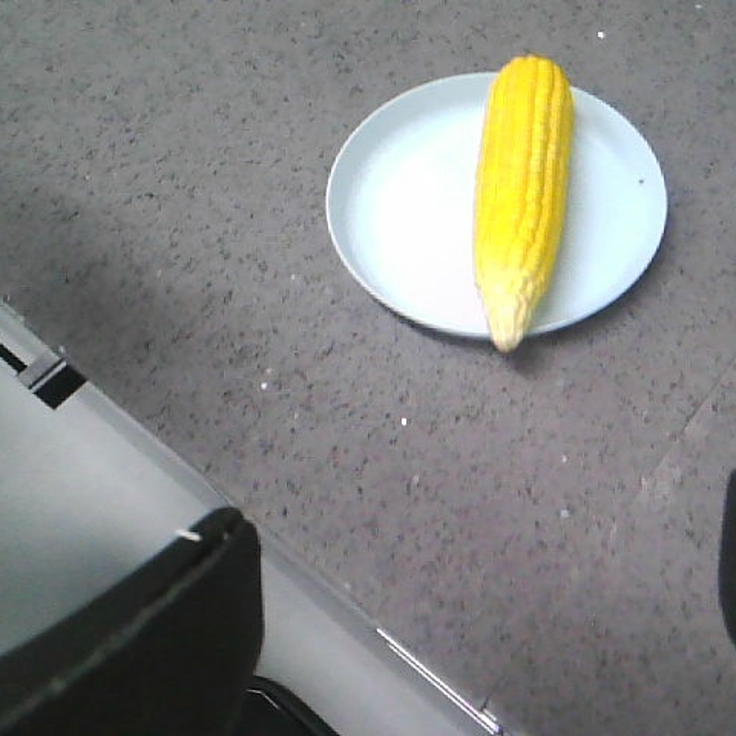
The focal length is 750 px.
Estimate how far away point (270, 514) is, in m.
0.344
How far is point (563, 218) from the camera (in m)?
0.423
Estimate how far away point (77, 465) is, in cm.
128.5
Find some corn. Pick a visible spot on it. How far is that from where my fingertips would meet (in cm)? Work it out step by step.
Where the fingertips would meet: at (500, 557), depth ~ 11.7 cm
Corn: at (525, 152), depth ~ 38.1 cm
Ahead = object depth - fingertip depth = 38.1 - 11.7 = 26.4 cm
Right of the fingertips ~ 1.9 cm
Down from the fingertips ~ -13.2 cm
Distance = sqrt(ahead**2 + right**2 + down**2) = sqrt(26.4**2 + 1.9**2 + (-13.2)**2) = 29.6 cm
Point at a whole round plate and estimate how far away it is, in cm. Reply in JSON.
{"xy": [402, 177], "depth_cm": 43.6}
